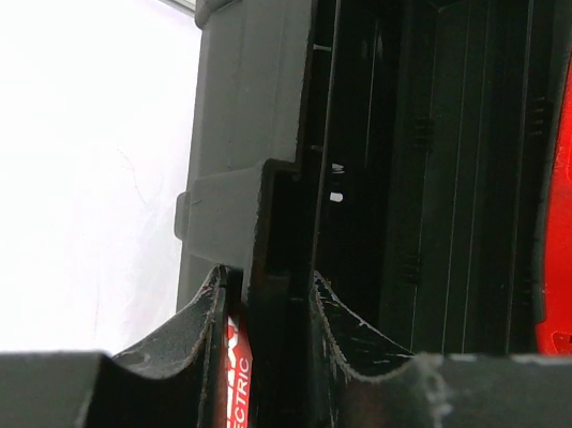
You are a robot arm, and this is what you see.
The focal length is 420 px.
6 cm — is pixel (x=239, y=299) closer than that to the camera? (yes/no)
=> no
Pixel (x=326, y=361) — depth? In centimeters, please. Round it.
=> approx. 8 cm
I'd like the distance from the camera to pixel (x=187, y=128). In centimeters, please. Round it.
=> approx. 55 cm
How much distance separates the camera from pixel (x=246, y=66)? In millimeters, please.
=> approx. 156 mm
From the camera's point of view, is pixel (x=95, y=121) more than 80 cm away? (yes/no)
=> no
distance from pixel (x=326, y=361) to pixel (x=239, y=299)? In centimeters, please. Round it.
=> approx. 5 cm
